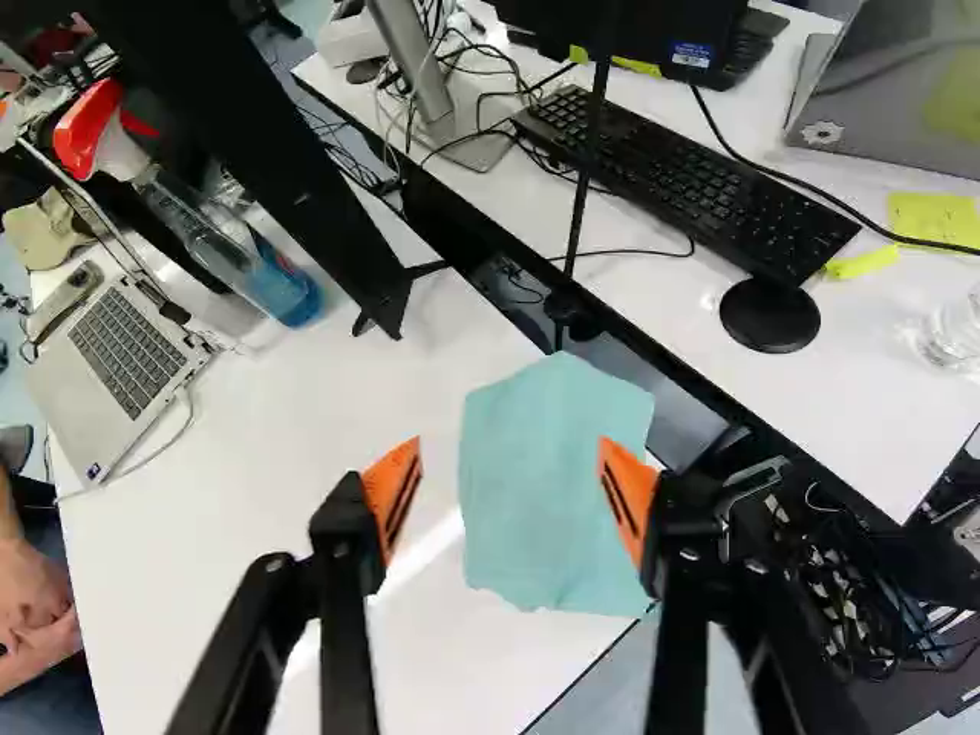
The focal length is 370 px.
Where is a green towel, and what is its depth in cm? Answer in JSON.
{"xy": [542, 535], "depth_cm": 32.7}
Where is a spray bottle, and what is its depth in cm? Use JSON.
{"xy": [94, 144], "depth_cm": 28.0}
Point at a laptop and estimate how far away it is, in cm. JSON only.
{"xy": [111, 368], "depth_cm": 51.3}
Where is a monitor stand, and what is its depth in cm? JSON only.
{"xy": [770, 317], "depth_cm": 36.9}
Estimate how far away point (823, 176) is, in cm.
41.9
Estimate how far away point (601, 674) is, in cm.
90.9
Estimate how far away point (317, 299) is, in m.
0.492
